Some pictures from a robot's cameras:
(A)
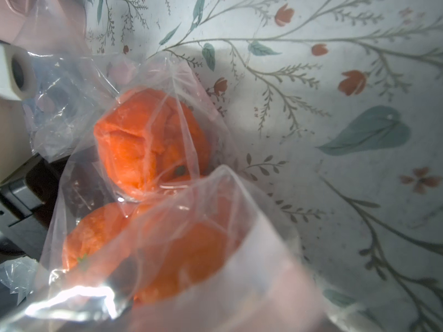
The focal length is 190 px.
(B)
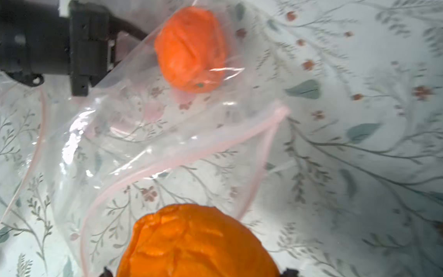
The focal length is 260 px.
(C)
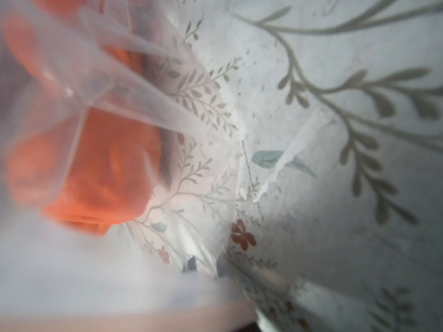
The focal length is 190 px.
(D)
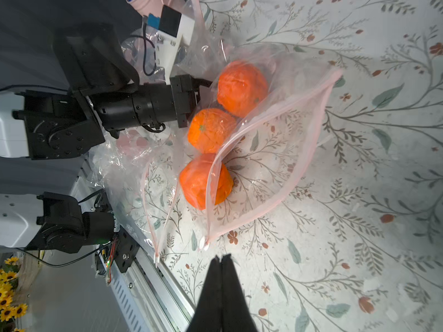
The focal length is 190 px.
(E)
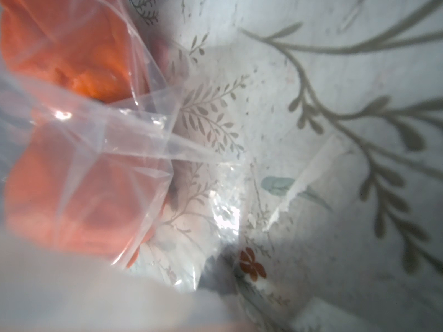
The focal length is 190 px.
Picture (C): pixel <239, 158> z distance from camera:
8.6 centimeters.
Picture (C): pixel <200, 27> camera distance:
9.1 centimeters.
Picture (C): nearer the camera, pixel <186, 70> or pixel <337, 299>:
Pixel <337, 299>.
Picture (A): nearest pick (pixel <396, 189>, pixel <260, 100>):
Pixel <396, 189>.
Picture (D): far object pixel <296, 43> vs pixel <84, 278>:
Pixel <84, 278>.
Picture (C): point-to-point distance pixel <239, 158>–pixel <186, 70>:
5.6 centimeters.
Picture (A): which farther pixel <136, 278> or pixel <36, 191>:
Pixel <36, 191>.
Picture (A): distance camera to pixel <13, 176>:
10.7 centimeters.
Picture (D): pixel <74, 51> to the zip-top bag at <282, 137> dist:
26.0 centimeters.
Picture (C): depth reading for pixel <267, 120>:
7.4 centimeters.
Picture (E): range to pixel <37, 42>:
8.3 centimeters.
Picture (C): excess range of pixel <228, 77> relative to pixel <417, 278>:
3.2 centimeters.
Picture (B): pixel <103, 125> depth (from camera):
28.6 centimeters.
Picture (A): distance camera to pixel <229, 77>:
13.5 centimeters.
